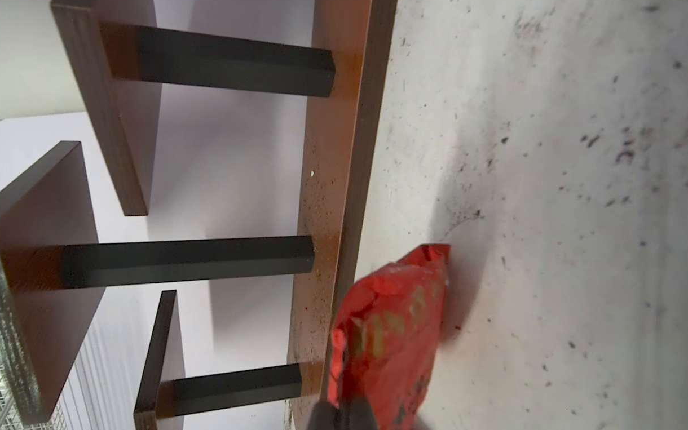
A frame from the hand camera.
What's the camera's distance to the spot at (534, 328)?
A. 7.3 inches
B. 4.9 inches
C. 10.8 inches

B. 4.9 inches

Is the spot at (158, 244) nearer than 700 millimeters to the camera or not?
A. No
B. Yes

B. Yes

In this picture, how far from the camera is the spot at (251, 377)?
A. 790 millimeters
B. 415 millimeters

B. 415 millimeters

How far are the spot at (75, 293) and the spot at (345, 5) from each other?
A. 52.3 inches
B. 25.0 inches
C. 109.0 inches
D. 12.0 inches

D. 12.0 inches

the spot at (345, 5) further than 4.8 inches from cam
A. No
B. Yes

B. Yes

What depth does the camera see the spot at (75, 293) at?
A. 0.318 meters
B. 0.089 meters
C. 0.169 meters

A. 0.318 meters

